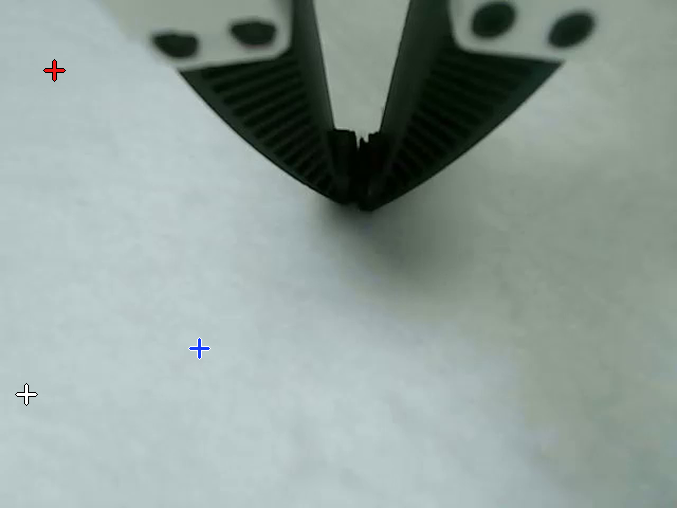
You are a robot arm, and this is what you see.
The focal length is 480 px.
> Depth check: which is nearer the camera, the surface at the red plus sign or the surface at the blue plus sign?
the surface at the blue plus sign
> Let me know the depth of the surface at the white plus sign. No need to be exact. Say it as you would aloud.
eleven centimetres
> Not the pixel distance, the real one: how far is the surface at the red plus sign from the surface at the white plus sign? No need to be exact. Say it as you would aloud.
twelve centimetres
